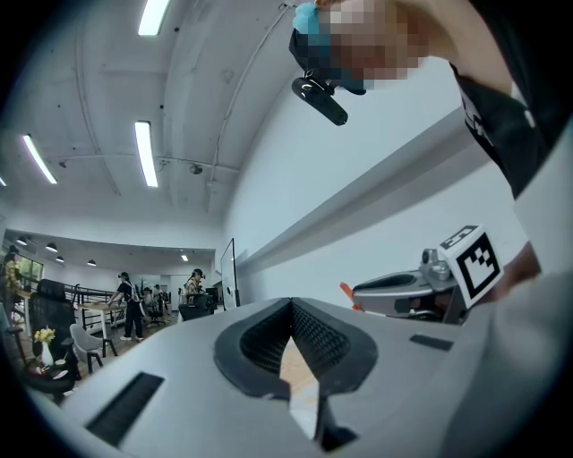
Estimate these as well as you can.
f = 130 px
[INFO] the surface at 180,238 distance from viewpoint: 8.7 feet
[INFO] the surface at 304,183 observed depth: 2.4 feet
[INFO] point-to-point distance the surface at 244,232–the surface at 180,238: 7.2 feet
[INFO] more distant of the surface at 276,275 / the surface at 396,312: The surface at 276,275
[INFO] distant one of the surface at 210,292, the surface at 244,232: The surface at 210,292
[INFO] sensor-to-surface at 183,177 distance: 7.1 feet
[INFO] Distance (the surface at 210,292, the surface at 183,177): 11.3 feet
